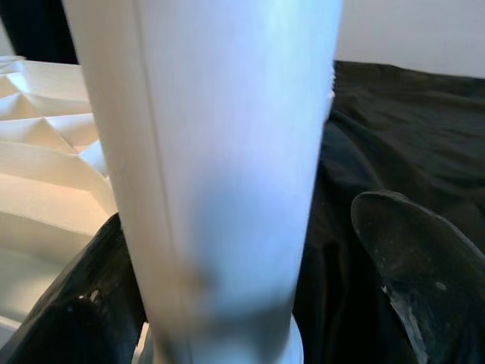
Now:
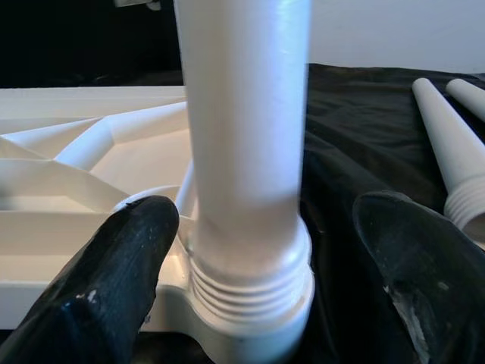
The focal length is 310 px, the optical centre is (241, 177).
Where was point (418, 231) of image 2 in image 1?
on the gripper
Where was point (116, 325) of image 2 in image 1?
on the gripper
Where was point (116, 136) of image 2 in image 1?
hidden
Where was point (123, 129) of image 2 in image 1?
hidden
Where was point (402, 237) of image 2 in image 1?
on the gripper
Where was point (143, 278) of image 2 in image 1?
on the gripper
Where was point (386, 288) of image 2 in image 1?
on the gripper
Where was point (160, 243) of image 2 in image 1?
on the gripper
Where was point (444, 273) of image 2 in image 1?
on the gripper
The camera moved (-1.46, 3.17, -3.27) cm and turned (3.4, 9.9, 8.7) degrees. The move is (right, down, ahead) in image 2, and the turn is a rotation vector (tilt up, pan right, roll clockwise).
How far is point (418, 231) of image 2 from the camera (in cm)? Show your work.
Same point in image 1: it moves with the camera, so can't triangulate
Depth by eye ~ 7.2 cm
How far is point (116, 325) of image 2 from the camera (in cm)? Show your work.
Same point in image 1: it moves with the camera, so can't triangulate
Depth by eye ~ 6.3 cm
